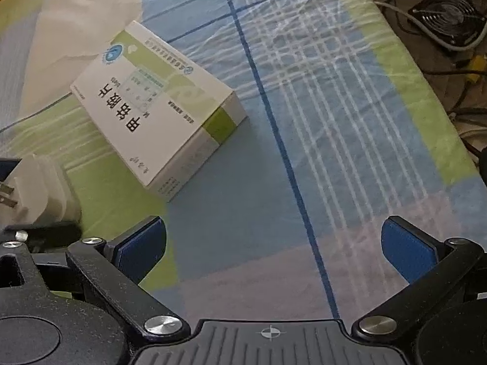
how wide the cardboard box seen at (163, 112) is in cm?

6.9

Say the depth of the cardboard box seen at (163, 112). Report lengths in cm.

20.2

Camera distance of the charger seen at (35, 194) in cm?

19.5

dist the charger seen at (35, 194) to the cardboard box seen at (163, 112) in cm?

10.1

